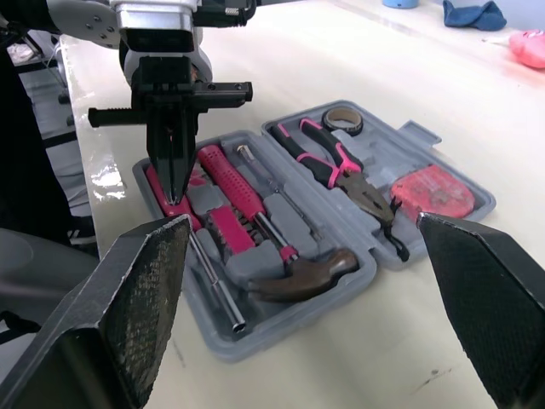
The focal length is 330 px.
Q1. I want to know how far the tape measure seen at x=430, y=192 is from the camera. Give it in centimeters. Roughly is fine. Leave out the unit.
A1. 27

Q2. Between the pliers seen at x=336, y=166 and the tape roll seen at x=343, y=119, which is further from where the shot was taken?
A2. tape roll

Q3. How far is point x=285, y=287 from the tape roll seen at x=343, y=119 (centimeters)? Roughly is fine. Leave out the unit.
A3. 22

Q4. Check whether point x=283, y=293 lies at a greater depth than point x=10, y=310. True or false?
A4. False.

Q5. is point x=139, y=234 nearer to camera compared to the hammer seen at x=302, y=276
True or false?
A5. True.

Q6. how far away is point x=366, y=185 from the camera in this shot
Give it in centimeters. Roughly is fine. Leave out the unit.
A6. 28

